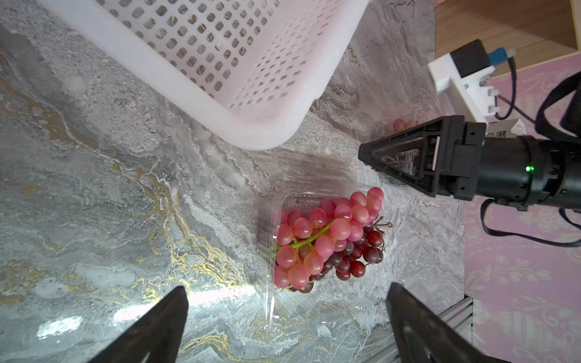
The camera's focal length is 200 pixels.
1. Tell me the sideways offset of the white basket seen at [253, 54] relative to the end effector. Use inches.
1.5 inches to the left.
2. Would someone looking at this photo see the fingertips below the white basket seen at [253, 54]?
Yes.
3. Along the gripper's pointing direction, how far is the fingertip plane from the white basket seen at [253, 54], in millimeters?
190 millimeters.
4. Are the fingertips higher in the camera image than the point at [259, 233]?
No.
